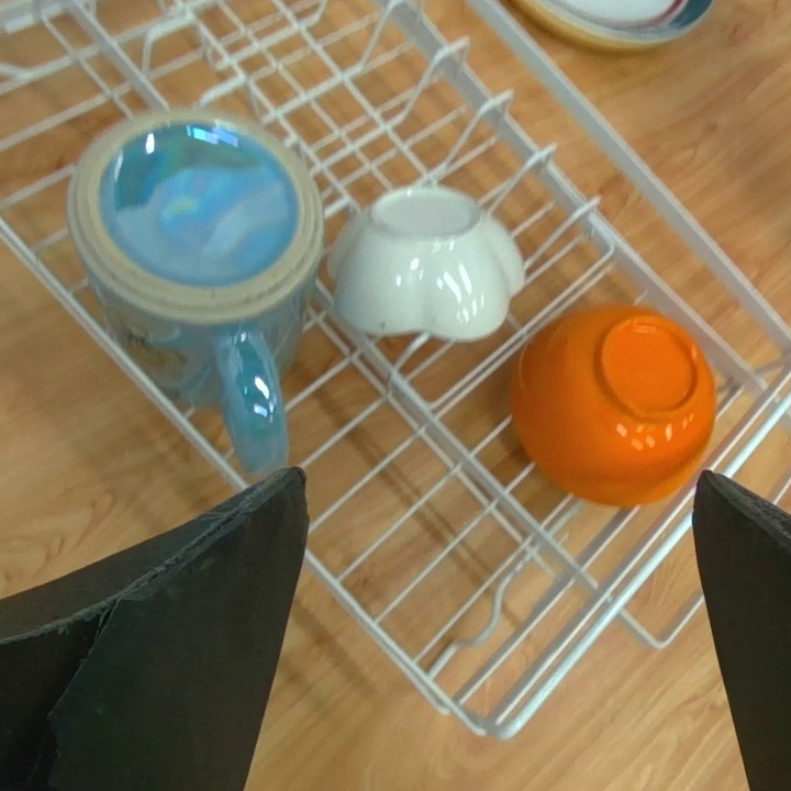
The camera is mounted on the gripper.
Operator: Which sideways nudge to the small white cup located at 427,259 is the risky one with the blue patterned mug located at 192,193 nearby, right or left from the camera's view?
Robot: left
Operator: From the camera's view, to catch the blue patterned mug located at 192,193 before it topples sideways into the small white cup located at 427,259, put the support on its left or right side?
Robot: right
